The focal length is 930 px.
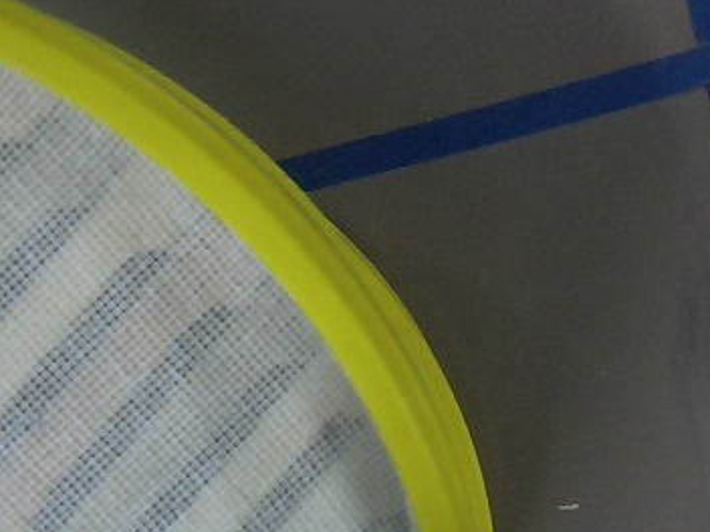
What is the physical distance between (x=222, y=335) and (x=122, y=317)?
0.061 ft

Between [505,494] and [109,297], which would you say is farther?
[505,494]

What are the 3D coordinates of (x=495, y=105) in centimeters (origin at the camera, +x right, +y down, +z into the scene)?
(3.6, -4.2, 24.1)

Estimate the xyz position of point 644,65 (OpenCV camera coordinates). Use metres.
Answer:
(0.074, -0.051, 0.236)

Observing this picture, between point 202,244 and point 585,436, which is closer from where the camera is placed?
point 202,244

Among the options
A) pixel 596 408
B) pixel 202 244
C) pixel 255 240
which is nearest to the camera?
pixel 255 240

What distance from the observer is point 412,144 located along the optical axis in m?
0.244

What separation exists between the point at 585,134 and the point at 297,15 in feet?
0.267

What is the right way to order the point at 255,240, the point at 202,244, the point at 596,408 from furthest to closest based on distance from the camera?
the point at 596,408
the point at 202,244
the point at 255,240

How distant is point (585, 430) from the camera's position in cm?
23.9

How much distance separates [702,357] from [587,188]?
0.053 meters

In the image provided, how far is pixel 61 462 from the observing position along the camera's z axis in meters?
0.174

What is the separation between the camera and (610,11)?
23.6 cm

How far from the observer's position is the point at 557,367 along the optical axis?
240 mm

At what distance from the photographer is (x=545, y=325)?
0.788ft

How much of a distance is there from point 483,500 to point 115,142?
0.405 feet

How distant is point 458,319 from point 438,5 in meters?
0.082

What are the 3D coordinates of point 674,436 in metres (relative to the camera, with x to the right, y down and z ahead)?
(0.082, 0.044, 0.236)

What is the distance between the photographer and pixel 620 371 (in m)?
0.238

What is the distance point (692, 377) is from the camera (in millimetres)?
236

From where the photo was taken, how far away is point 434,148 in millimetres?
243

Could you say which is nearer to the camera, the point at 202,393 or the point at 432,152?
the point at 202,393
